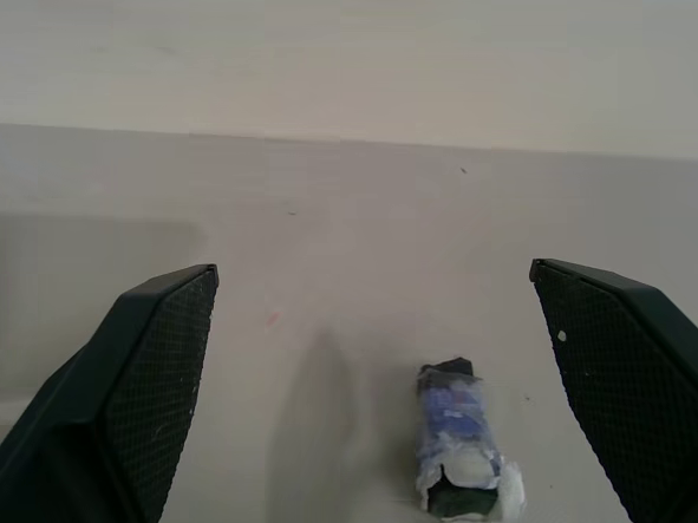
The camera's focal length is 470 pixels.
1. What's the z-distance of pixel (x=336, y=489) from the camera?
12.0 cm
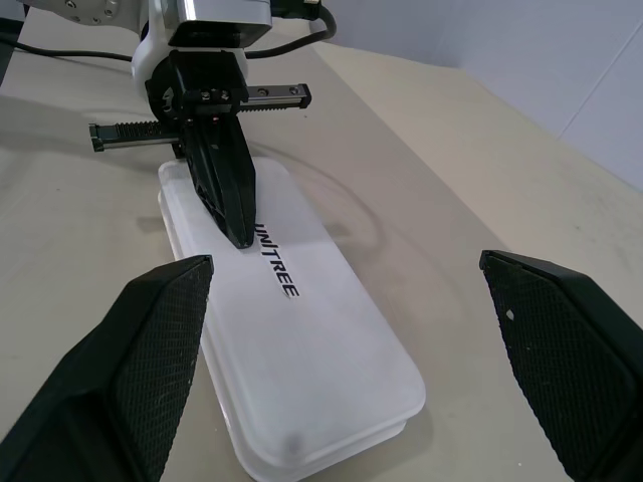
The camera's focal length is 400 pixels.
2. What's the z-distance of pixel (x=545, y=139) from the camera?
63.8 cm
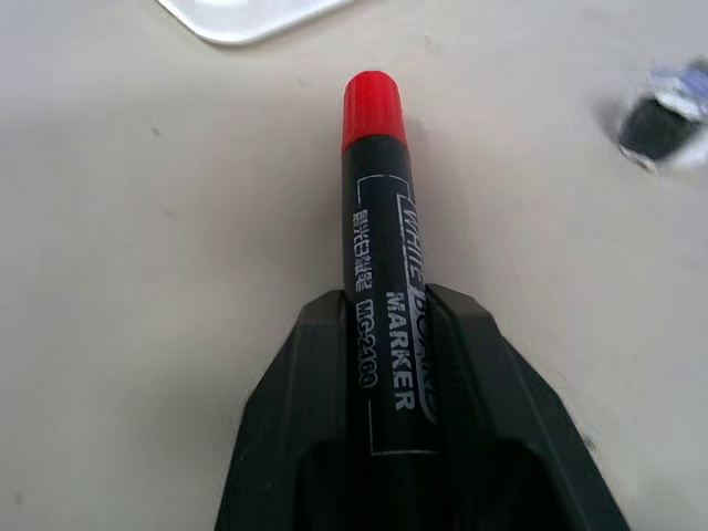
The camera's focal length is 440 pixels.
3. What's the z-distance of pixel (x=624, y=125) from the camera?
13.3 cm
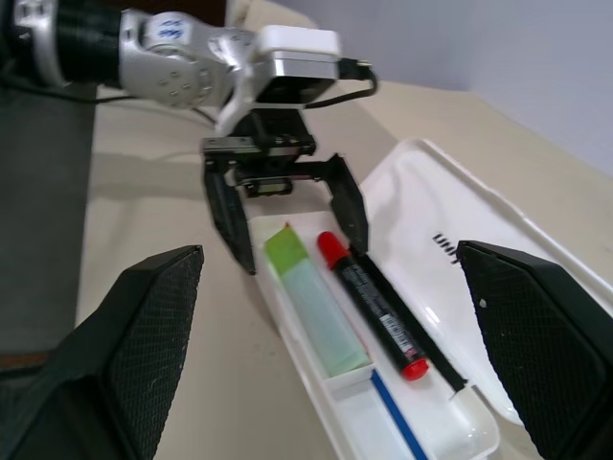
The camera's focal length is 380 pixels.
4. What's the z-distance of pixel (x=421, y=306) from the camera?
27.4 cm
